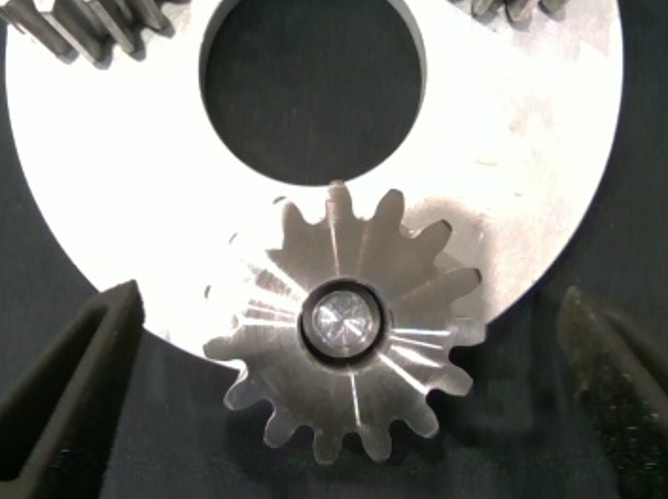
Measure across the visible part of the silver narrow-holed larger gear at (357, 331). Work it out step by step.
Real size: about 4.3 cm
Endpoints: (252, 273), (465, 391)
Apparent size = sqrt((465 - 252)^2 + (391 - 273)^2) = 244 px
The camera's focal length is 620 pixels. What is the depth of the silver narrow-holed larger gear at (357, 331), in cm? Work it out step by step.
Distance from the camera = focal length * real size / apparent size = 620 * 4.3 / 244 = 10.9 cm
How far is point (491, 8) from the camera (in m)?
0.13
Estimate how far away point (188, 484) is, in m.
0.15
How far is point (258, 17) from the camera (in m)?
0.14
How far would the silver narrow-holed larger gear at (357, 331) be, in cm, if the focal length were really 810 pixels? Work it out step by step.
Distance from the camera = focal length * real size / apparent size = 810 * 4.3 / 244 = 14.3 cm
